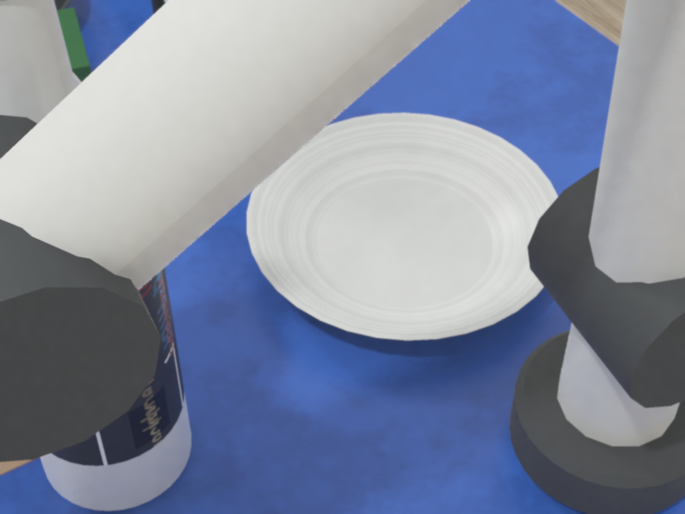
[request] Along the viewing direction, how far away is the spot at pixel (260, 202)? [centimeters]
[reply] Close to 70.9 centimetres.
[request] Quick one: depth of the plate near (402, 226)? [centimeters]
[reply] Approximately 72.1 centimetres.
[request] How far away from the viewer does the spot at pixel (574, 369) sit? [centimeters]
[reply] Its depth is about 56.4 centimetres.
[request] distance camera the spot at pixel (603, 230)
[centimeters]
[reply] About 49.3 centimetres from the camera.
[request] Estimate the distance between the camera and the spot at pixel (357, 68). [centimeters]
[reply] 33.8 centimetres.
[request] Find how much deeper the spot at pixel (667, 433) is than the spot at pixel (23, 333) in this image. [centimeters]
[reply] The gap is 24.2 centimetres.
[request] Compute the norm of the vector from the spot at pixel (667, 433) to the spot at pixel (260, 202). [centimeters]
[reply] About 26.9 centimetres, straight-line.
